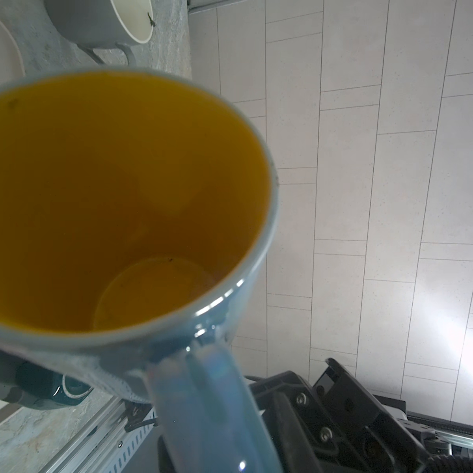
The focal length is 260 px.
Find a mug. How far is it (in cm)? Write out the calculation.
Position in the image: (95, 23)
Edge pixels: (59, 32), (152, 32)
Apparent size = 152 - 59 = 93 px
True size ≈ 11.2 cm
Depth = focal length · true size / apparent size = 260 · 11.2 / 93 = 31.3 cm
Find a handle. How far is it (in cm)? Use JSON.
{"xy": [190, 416], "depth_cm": 5.5}
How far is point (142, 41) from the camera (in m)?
0.326
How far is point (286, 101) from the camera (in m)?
0.660
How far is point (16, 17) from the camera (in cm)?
28.6
